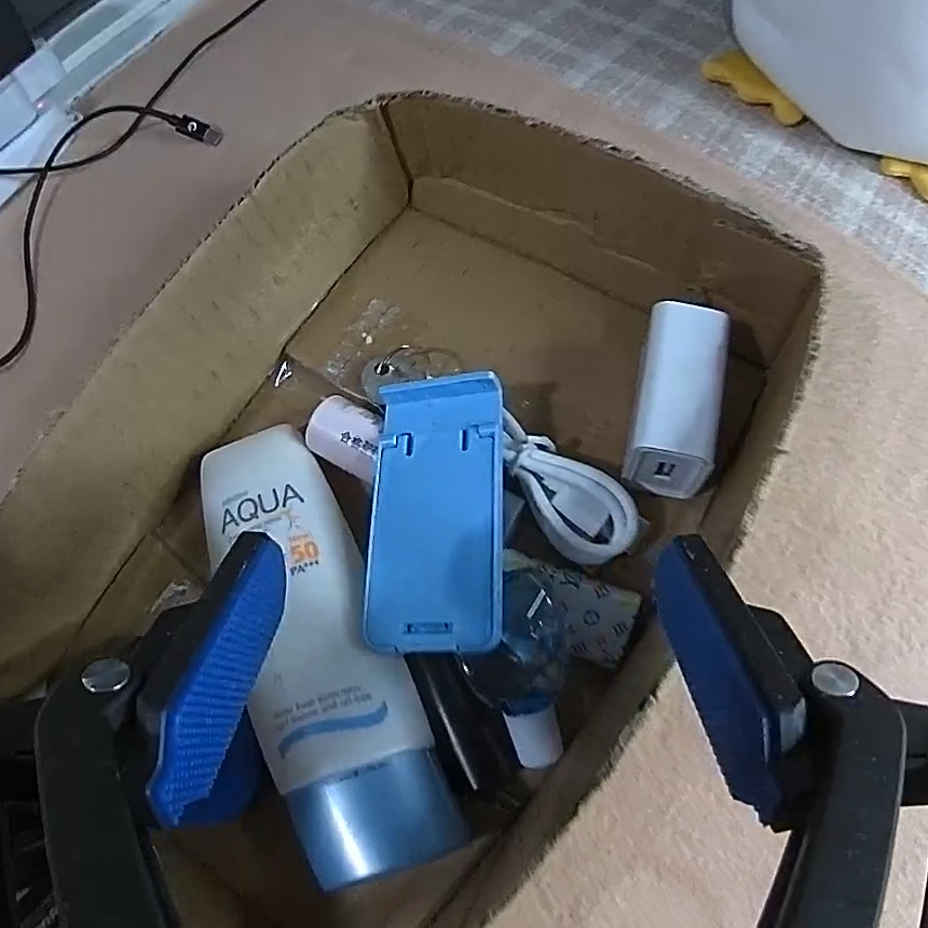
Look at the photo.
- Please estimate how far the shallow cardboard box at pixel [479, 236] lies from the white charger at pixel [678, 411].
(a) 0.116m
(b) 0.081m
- (a) 0.116m
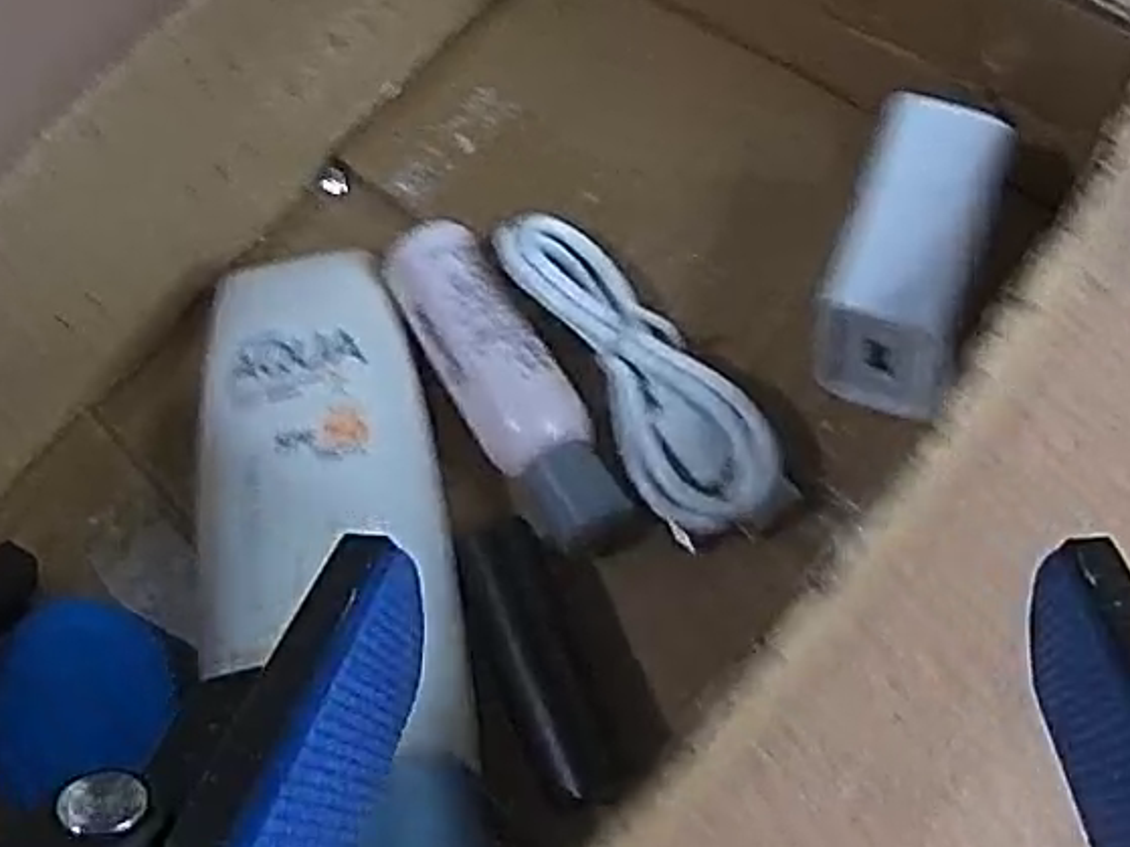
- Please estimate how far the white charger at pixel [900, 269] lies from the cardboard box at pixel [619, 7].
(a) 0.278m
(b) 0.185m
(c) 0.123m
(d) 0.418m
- (c) 0.123m
